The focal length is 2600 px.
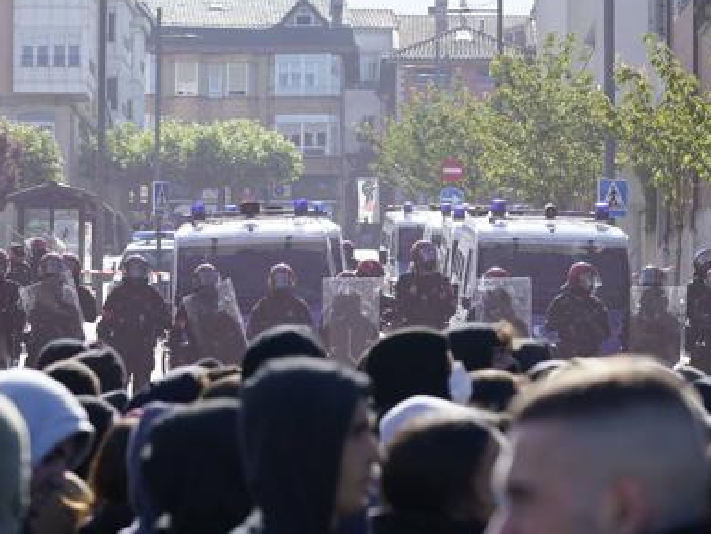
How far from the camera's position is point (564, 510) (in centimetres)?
299

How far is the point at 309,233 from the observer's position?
2572cm

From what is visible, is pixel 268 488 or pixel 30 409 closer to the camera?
pixel 268 488

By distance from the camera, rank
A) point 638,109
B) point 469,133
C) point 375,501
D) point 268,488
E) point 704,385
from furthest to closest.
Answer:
point 469,133, point 638,109, point 704,385, point 375,501, point 268,488

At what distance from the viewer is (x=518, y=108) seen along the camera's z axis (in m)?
52.6

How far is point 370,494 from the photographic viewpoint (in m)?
6.23

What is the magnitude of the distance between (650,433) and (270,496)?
190cm

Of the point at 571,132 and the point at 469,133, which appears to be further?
the point at 469,133

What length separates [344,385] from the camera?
4984mm

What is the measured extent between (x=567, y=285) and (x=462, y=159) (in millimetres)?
48791

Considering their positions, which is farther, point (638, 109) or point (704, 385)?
point (638, 109)

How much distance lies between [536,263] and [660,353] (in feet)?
5.08

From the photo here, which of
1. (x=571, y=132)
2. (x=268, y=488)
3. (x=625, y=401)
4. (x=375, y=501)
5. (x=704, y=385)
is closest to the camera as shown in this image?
(x=625, y=401)

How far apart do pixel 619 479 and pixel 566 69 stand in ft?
171

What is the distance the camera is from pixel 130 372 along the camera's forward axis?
76.9 ft

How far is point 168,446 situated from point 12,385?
122 cm

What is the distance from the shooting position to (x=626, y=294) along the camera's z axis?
984 inches

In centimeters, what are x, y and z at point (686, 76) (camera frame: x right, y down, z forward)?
(402, -231, 3159)

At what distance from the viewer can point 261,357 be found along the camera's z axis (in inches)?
293

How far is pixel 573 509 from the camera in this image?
298cm

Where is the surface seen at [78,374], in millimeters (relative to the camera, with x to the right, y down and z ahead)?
(-922, 356, 8646)

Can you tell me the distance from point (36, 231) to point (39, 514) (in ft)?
227

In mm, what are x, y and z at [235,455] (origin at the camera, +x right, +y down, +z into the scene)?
(-251, 394, 5437)
